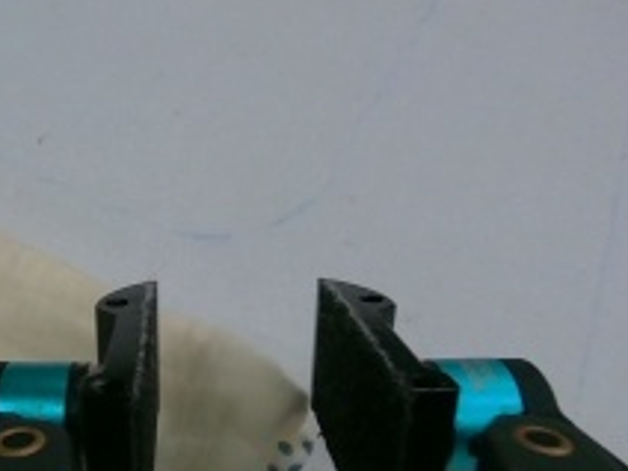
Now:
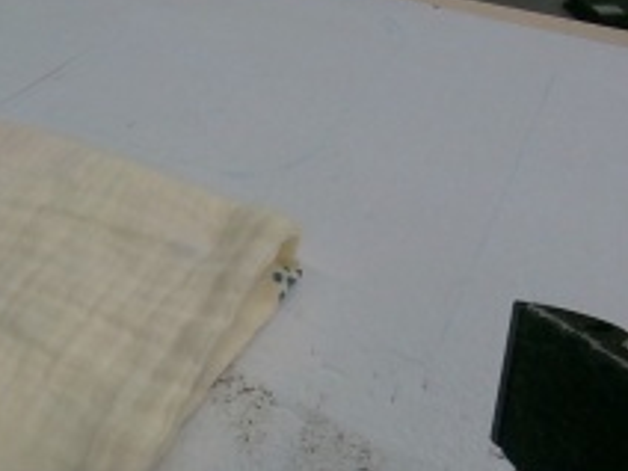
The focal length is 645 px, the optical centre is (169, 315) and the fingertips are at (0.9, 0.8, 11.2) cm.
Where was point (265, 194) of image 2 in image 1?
[247, 272]
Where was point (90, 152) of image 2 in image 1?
out of view
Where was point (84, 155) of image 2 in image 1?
out of view
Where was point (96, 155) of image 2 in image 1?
out of view
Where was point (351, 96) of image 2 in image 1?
[366, 95]
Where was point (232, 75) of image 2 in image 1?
[195, 58]
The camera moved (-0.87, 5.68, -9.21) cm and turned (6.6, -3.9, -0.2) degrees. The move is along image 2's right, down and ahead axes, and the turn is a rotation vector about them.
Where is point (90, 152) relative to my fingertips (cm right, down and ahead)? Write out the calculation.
Match in image 1: out of view, so can't triangulate
Depth ≈ 24.0 cm
Right of the camera = (x - centre x) * depth / focal length = (90 - 169) * 24.0 / 645 = -2.9 cm
Down from the camera = (y - centre y) * depth / focal length = (152 - 315) * 24.0 / 645 = -6.1 cm
From the fingertips = (right, down, depth) - fingertips = (-2.9, -6.1, 24.0) - (0.9, 0.8, 11.2) = (-3.8, -6.9, 12.8) cm
Would closing now pinch that exact spot? no
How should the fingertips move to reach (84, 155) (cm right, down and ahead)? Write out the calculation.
Match in image 1: out of view, so can't triangulate
Depth ≈ 24.0 cm
Right of the camera = (x - centre x) * depth / focal length = (84 - 169) * 24.0 / 645 = -3.2 cm
Down from the camera = (y - centre y) * depth / focal length = (155 - 315) * 24.0 / 645 = -6.0 cm
From the fingertips = (right, down, depth) - fingertips = (-3.2, -6.0, 24.0) - (0.9, 0.8, 11.2) = (-4.1, -6.8, 12.8) cm
Would closing now pinch that exact spot? no
